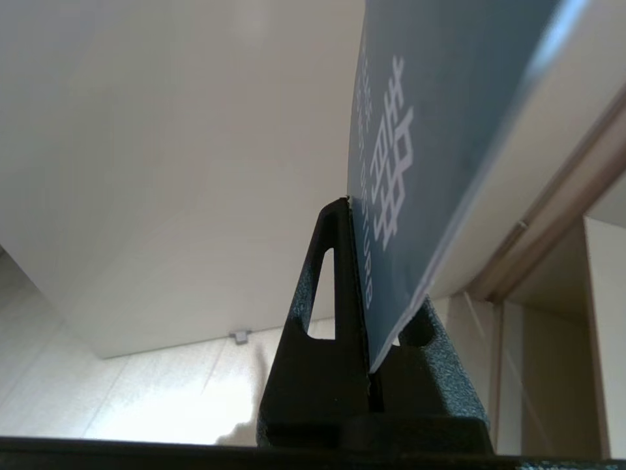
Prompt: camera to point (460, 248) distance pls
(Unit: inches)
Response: 35.2 in.

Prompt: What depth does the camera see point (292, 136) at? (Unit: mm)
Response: 549 mm.

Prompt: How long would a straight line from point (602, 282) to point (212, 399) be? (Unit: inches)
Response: 31.2 in.

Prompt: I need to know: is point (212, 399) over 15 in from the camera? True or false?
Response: True.

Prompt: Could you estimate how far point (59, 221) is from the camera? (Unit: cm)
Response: 58.1 cm.

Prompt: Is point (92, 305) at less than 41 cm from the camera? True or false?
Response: False.

